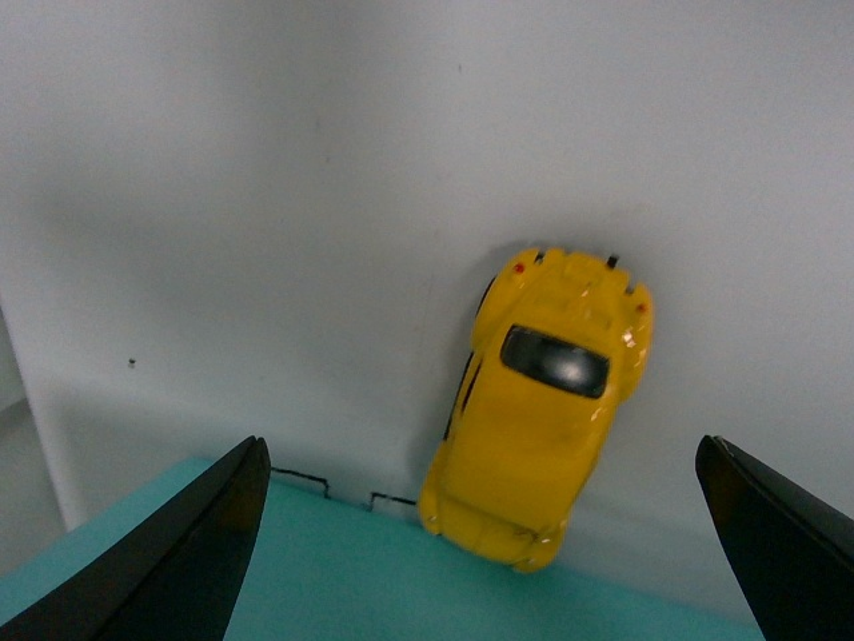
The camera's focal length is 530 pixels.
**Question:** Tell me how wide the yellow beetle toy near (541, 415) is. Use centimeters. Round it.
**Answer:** 4 centimeters

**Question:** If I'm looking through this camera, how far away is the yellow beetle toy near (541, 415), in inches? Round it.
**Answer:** 5 inches

